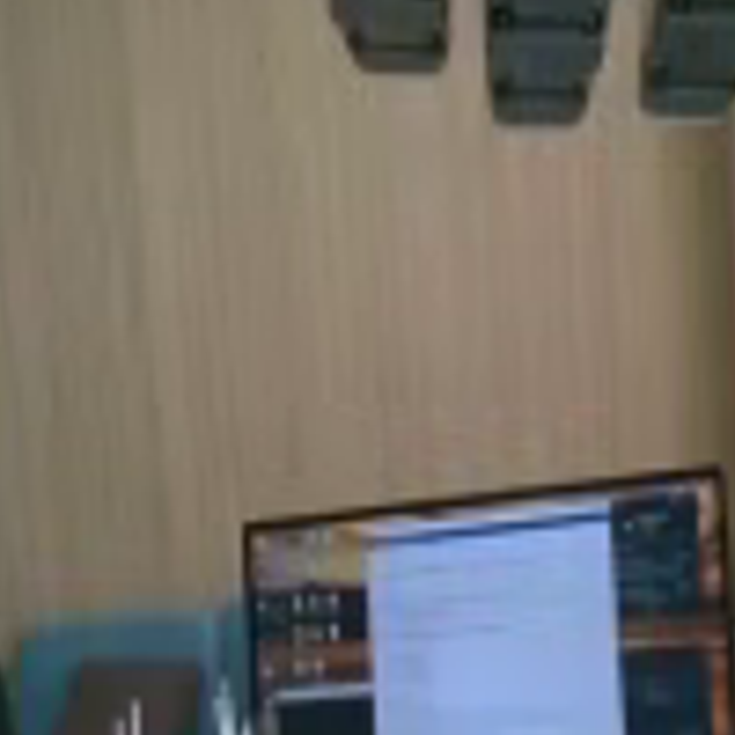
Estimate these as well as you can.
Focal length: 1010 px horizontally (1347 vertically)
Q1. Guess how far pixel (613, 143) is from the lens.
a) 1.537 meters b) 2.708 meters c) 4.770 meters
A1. b) 2.708 meters

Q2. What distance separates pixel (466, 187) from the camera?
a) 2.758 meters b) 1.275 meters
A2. a) 2.758 meters

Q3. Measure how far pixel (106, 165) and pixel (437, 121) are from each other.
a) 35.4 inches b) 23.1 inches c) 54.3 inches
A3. a) 35.4 inches

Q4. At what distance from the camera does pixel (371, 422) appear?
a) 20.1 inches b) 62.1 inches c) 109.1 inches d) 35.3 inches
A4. c) 109.1 inches

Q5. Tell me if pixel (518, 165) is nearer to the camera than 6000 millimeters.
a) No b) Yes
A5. b) Yes

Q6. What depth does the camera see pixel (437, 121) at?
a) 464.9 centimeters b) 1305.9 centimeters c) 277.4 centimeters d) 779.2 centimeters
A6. c) 277.4 centimeters

